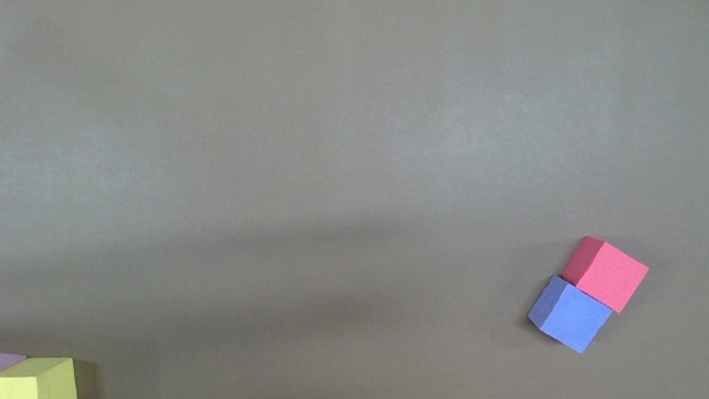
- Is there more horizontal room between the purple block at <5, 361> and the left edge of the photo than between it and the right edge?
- no
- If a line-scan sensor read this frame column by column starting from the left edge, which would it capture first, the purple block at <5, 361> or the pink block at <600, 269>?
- the purple block
